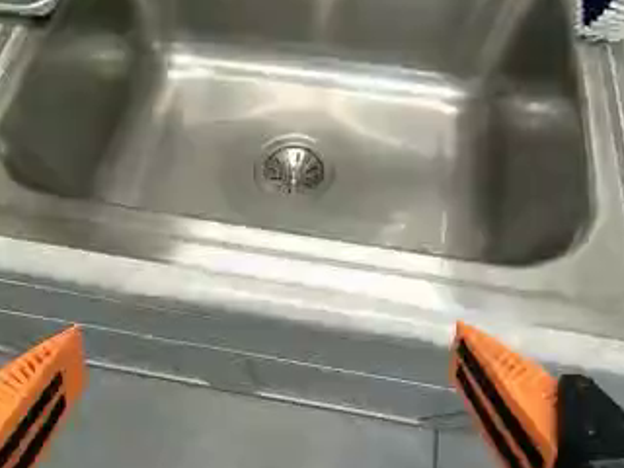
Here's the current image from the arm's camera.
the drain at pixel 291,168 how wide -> 9.9 cm
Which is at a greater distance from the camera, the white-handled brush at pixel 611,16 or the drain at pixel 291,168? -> the drain
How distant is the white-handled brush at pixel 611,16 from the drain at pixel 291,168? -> 38.4 cm
